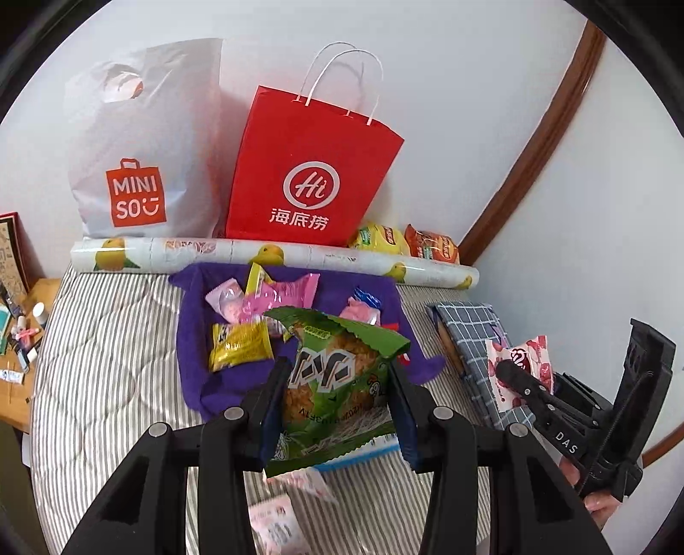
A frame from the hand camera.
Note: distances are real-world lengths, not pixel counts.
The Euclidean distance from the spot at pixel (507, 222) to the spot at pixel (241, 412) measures 84.1 centimetres.
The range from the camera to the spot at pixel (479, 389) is 40.2 centimetres.
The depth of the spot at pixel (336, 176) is 36.4 centimetres.
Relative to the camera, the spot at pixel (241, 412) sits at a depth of 7.1 centimetres.
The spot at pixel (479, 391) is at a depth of 40.3 centimetres.
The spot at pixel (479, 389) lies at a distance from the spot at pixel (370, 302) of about 25.8 centimetres.
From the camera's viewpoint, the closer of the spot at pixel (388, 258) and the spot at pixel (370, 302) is the spot at pixel (370, 302).
